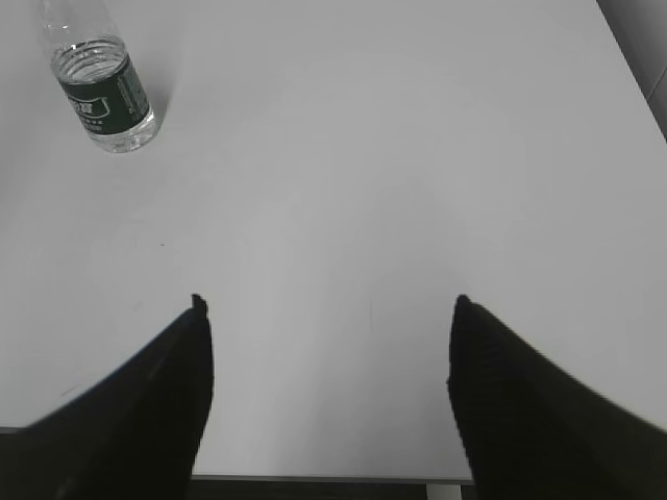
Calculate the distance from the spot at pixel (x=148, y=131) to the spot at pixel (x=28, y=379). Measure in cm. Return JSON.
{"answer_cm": 22.6}

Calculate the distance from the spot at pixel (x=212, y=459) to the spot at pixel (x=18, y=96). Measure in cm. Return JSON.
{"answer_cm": 41.1}

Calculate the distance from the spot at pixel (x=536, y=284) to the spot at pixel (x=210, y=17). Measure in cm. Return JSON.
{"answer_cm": 45.7}

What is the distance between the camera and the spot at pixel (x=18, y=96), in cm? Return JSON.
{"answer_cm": 50.7}

